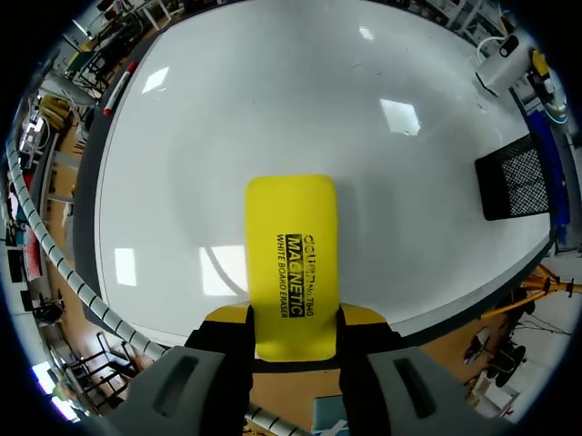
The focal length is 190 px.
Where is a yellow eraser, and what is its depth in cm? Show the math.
Position in the image: (289, 209)
Edges: (248, 269), (336, 267)
Size in pixels = sqrt((336 - 248)^2 + (269 - 267)^2) = 88 px
Physical size ≈ 4.3 cm
Distance from the camera = focal length * physical size / size in pixels = 190 * 4.3 / 88 = 9.3 cm
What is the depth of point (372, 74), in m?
0.150
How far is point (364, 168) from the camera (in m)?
0.141
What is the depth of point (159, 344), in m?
0.133
